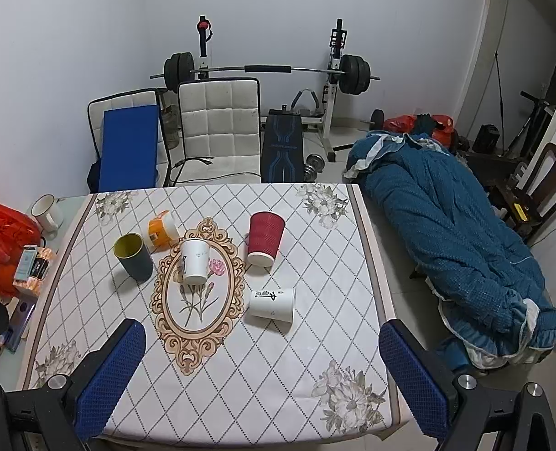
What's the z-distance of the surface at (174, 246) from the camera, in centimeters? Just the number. 68.4
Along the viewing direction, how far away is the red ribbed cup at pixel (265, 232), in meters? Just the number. 0.643
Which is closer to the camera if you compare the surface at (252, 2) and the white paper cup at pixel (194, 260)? white paper cup at pixel (194, 260)
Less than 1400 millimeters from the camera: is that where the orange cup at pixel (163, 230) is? yes
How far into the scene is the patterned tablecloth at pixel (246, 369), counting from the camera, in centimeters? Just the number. 49.7
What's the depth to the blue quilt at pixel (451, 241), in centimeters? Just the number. 116.6
